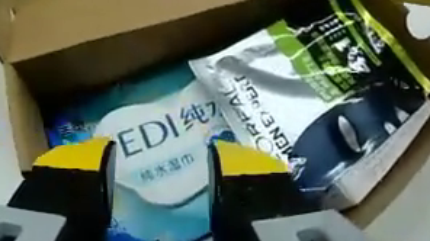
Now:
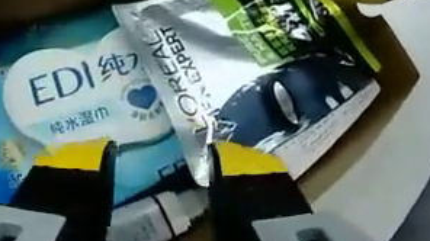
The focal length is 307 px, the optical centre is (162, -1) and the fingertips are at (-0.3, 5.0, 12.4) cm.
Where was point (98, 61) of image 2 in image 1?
[180, 113]
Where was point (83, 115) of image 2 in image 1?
[171, 162]
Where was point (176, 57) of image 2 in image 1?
[251, 103]
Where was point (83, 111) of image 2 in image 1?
[170, 158]
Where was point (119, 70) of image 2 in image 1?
[200, 119]
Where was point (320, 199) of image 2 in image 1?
[377, 220]
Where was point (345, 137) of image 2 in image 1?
[402, 158]
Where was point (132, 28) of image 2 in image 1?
[209, 81]
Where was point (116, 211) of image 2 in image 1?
out of view
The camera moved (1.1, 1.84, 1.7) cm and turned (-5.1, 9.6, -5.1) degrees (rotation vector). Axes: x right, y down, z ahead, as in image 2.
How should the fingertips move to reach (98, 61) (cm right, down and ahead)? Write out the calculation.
Same point in image 1: (180, 113)
Lens distortion: too large to triangulate
Depth by eye: about 17.1 cm
Right of the camera: about -3.7 cm
Down from the camera: about 3.6 cm
Offset = (right, down, depth) - fingertips = (-3.7, 3.6, 17.1) - (-0.3, 5.0, 12.4) = (-3.4, -1.4, 4.7) cm
Would the fingertips close on that exact spot? no
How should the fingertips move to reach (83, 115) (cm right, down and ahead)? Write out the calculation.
Same point in image 1: (171, 162)
Lens distortion: too large to triangulate
Depth by eye: about 15.0 cm
Right of the camera: about -4.2 cm
Down from the camera: about 6.1 cm
Offset = (right, down, depth) - fingertips = (-4.2, 6.1, 15.0) - (-0.3, 5.0, 12.4) = (-3.9, 1.1, 2.6) cm
Would the fingertips close on that exact spot? no
